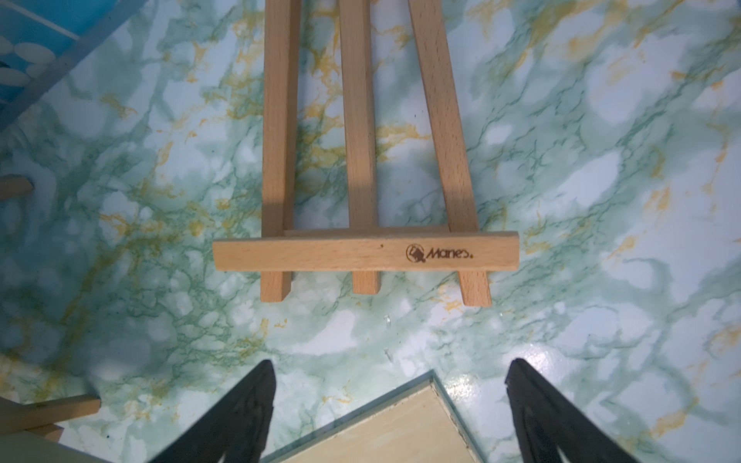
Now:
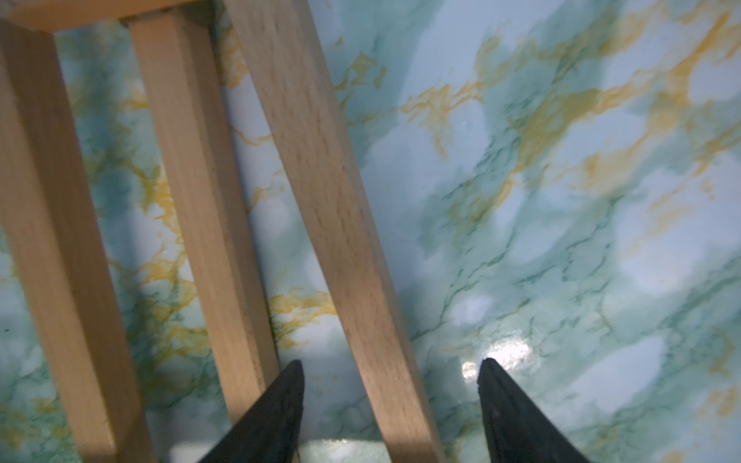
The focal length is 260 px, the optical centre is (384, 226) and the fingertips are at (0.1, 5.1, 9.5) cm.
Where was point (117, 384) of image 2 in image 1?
[290, 162]
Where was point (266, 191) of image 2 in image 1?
[384, 61]
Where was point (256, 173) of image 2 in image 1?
[379, 51]
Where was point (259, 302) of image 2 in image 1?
[372, 127]
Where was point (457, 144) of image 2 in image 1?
[495, 32]
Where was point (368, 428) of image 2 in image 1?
[427, 219]
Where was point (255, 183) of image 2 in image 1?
[378, 57]
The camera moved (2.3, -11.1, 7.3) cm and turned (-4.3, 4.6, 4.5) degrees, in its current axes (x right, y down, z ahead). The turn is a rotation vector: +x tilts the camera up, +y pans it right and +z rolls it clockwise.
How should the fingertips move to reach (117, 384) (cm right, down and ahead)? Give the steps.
In image 1: (290, 162)
Lens distortion: small
Corrected for the turn = (290, 162) rotated by (4.3, -4.6, -4.5) degrees = (257, 147)
Shift in y = 147 - 384 = -237 px
Pixels from centre = 147 - 226 = -79 px
Depth = (focal length × move down - pixels from centre × move ahead) / shift = (260 × (-11.1) - (-79) × 7.3) / (-237) = (-2886 - (-576.7)) / (-237) = -2309.3 / (-237) = 9.7 cm
Right of the camera ≈ -10.0 cm
Down from the camera ≈ 5.5 cm
From the fingertips = (right, down, depth) - fingertips = (-10.0, 5.5, 9.7) - (0.1, 5.1, 9.5) = (-10.1, 0.4, 0.2) cm
Would closing now pinch that exact spot? no
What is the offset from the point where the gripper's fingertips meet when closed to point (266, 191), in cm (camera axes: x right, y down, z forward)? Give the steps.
In image 1: (384, 61)
Lens distortion: small, but non-square pixels can throw off triangulation
Depth ≈ 10.6 cm
Right of the camera = (x - centre x) × depth / focal length = (266 - 384) × 10.6 / 260 = -4.8 cm
Down from the camera = (y - centre y) × depth / focal length = (191 - 226) × 10.6 / 260 = -1.4 cm
From the fingertips = (right, down, depth) - fingertips = (-4.8, -1.4, 10.6) - (0.1, 5.1, 9.5) = (-4.9, -6.5, 1.1) cm
Would closing now pinch that exact spot? no
